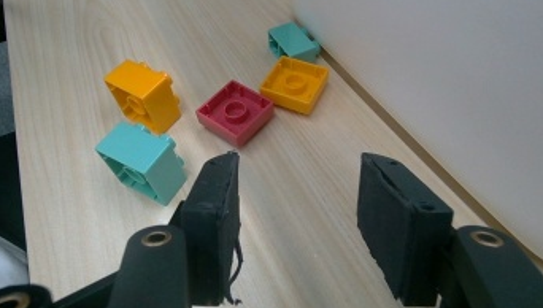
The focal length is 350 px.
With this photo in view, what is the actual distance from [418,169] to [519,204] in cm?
5.1

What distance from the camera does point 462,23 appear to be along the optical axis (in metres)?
0.122

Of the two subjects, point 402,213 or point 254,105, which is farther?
point 254,105

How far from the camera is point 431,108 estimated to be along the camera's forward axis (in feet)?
0.516

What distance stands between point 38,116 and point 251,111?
0.137 meters

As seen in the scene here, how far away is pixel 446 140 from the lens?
15.7 cm

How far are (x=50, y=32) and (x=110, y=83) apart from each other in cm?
13.3

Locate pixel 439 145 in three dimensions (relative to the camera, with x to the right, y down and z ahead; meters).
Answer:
(0.079, -0.004, 0.163)

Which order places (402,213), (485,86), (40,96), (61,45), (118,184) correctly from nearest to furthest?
(402,213)
(485,86)
(118,184)
(40,96)
(61,45)

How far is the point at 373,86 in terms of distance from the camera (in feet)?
0.622

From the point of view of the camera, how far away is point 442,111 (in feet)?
0.498

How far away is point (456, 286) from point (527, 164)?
3.38 inches

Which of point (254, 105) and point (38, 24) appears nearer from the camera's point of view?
point (254, 105)

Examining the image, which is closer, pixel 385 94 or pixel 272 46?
pixel 385 94

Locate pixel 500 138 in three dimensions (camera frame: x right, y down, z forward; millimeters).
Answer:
(86, -6, 130)

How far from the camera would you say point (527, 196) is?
130 millimetres

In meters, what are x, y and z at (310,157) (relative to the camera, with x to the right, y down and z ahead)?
(0.021, 0.002, 0.188)

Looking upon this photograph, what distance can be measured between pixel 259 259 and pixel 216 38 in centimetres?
16.7

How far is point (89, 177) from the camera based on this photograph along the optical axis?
0.616ft

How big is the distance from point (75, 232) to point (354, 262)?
0.135 meters

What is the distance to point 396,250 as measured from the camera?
7.5 centimetres

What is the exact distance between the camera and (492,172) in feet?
0.460

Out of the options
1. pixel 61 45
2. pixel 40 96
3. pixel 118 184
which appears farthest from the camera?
pixel 61 45
